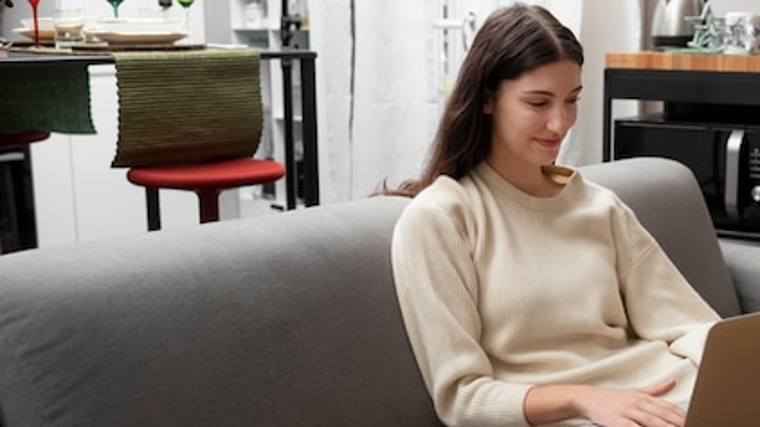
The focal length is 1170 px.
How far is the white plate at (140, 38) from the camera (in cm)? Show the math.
Edges: (94, 36), (186, 36)
Real size ≈ 23.5 cm
Size in the image = 186 - 94 = 92 px
Distance = focal length * real size / size in the image = 1170 * 23.5 / 92 = 298.9 cm
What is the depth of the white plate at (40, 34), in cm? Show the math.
Edges: (16, 31), (55, 31)
Real size ≈ 10.7 cm
Size in the image = 55 - 16 = 39 px
Distance = focal length * real size / size in the image = 1170 * 10.7 / 39 = 321.0 cm
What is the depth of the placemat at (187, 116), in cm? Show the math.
Edges: (117, 108), (262, 108)
Real size ≈ 36.4 cm
Size in the image = 262 - 117 = 145 px
Distance = focal length * real size / size in the image = 1170 * 36.4 / 145 = 293.7 cm
